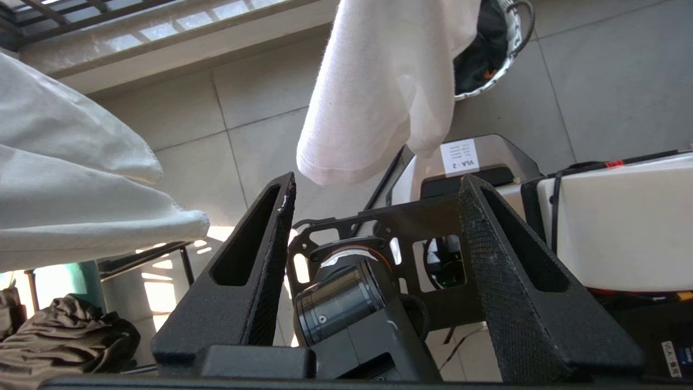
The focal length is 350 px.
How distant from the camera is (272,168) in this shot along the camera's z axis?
127.3 centimetres

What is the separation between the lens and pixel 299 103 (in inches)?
50.79

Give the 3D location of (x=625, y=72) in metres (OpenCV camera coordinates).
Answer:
(1.001, -0.459, 1.244)

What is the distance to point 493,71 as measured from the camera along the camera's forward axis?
3.293ft

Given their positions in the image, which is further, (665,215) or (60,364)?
(60,364)

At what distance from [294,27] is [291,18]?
38 millimetres

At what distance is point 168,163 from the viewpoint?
129.9 cm

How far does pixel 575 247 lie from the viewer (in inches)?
15.73

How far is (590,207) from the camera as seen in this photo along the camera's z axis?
0.377 metres

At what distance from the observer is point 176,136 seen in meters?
1.310

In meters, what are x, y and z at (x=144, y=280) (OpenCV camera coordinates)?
(-0.720, 0.285, 1.253)

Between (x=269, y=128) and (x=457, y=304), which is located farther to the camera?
(x=269, y=128)

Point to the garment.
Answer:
(373, 92)

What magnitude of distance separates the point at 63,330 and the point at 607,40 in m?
1.816

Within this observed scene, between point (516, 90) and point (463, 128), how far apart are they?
0.236 metres

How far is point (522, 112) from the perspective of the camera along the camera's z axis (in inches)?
50.11

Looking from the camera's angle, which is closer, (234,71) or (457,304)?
(457,304)

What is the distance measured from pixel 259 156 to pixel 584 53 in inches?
48.77
